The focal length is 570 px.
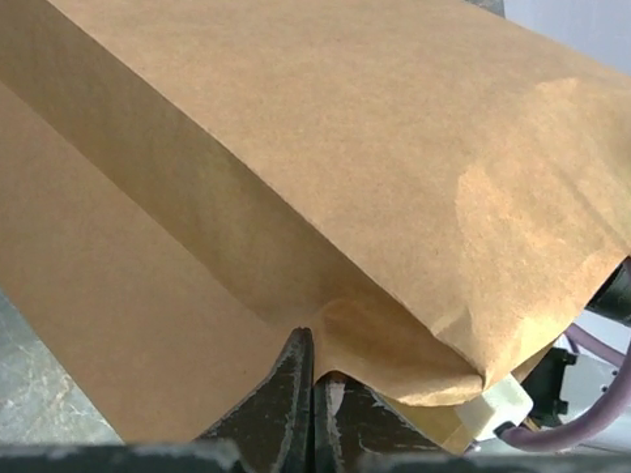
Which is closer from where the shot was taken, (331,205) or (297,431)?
(297,431)

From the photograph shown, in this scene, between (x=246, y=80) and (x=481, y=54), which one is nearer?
(x=246, y=80)

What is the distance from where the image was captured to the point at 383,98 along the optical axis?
0.546ft

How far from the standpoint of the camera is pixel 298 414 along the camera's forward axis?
0.285 feet

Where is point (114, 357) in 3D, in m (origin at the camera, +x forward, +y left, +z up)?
(0.186, 0.067, -0.040)

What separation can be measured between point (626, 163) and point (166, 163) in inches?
5.35

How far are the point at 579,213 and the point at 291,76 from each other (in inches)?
3.53

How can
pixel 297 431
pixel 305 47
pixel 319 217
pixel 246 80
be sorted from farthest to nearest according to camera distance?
1. pixel 305 47
2. pixel 246 80
3. pixel 319 217
4. pixel 297 431

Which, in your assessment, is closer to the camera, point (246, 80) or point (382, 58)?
point (246, 80)

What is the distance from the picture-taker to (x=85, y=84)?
180mm

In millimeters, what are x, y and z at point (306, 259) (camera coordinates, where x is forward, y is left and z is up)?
(132, 2, -5)

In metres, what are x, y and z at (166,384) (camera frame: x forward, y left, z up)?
(0.173, 0.046, -0.046)

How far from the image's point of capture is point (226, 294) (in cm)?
16.5

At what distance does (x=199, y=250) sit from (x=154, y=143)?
3.3cm

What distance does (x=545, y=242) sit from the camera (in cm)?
13.6

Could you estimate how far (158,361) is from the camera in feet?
0.577

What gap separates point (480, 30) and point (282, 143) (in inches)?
4.85

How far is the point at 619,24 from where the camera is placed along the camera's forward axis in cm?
72.1

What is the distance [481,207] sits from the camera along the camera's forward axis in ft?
0.449

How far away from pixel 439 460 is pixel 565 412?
1.780 feet

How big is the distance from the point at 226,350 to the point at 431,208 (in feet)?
0.237

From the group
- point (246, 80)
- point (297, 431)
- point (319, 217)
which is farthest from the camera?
point (246, 80)

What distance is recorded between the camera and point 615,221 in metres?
0.151
